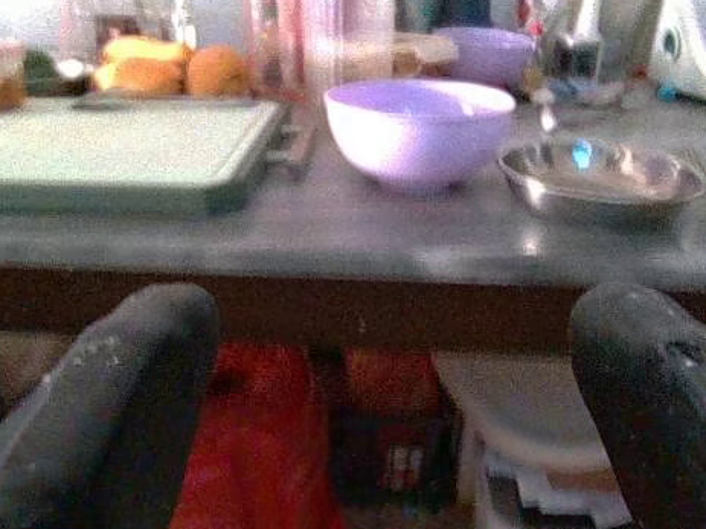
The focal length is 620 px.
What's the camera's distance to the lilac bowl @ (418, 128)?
around 39.7 centimeters
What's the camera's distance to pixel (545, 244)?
around 37.3 centimeters
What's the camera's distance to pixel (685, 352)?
around 7.2 centimeters
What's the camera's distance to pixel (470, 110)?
around 47.3 centimeters
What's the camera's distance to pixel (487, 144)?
around 43.1 centimeters
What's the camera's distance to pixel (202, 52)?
around 71.9 centimeters
